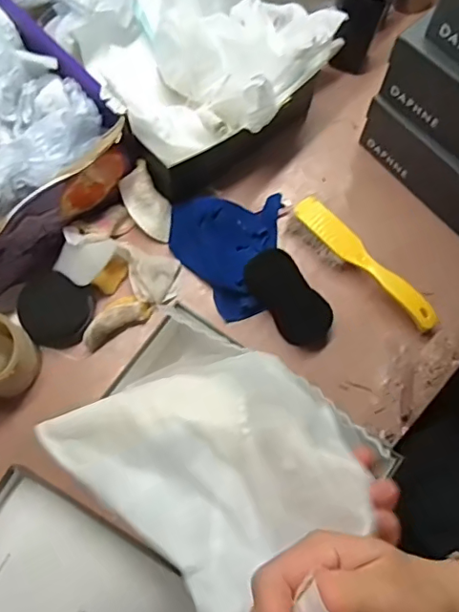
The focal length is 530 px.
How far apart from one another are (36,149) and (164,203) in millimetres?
171

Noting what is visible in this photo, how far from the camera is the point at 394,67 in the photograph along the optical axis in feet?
2.129

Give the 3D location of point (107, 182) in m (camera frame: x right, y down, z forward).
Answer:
(-0.157, -0.156, 0.675)

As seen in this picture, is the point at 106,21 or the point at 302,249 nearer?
the point at 302,249

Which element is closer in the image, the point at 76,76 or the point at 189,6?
the point at 76,76

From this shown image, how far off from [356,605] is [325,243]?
1.646 ft

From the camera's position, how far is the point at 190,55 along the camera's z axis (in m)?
0.662

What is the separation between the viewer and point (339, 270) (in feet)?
2.339

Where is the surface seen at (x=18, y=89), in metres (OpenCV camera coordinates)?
(-0.259, -0.265, 0.647)

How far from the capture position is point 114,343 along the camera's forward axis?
0.692 metres

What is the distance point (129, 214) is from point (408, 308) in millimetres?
380

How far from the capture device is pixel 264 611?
0.246 m

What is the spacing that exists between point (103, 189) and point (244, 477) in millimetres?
457

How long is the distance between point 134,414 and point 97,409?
0.031 m

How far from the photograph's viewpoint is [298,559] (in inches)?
10.28

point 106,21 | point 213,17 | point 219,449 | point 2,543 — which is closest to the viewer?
point 219,449

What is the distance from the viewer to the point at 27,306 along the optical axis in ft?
2.217

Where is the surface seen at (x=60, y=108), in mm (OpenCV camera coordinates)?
(-206, -239, 644)

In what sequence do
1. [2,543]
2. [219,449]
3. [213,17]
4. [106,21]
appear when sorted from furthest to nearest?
[106,21] > [213,17] > [2,543] > [219,449]

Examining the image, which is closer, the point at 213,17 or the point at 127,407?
the point at 127,407

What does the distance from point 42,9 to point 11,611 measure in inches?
30.90

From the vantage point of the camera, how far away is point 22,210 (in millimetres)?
586

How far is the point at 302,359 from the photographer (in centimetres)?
68.4
